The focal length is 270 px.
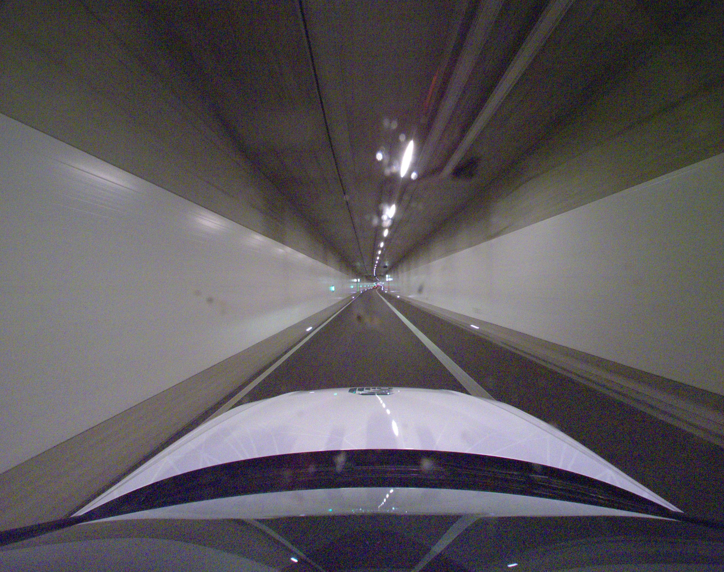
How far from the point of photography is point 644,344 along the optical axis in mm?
4411

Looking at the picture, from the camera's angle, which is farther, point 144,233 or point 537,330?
point 537,330

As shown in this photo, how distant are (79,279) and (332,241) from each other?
1839 centimetres

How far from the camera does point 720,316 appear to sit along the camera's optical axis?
3428mm

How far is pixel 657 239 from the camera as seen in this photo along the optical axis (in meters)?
4.14

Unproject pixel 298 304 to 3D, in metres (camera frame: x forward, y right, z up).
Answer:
(11.57, -2.94, -0.82)

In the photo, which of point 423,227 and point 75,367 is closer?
point 75,367

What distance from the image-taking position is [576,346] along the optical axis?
19.2ft

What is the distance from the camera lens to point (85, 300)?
2.98 m

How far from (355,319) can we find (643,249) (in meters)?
9.43

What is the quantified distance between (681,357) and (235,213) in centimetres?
849

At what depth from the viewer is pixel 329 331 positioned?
899 centimetres

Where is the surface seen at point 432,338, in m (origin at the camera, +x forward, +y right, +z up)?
(7.58, 1.83, -1.49)

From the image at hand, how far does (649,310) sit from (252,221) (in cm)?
842

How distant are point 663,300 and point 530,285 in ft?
11.1

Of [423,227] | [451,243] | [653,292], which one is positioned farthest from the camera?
[423,227]

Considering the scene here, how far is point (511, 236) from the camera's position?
839 centimetres

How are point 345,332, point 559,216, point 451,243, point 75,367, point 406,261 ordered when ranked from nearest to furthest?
point 75,367
point 559,216
point 345,332
point 451,243
point 406,261

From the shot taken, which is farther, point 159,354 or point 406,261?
point 406,261

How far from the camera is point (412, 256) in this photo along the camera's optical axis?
27494 mm

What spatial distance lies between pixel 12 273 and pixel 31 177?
0.89 meters

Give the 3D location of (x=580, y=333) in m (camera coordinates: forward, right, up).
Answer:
(5.73, 4.51, -1.02)

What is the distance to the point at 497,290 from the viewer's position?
944cm
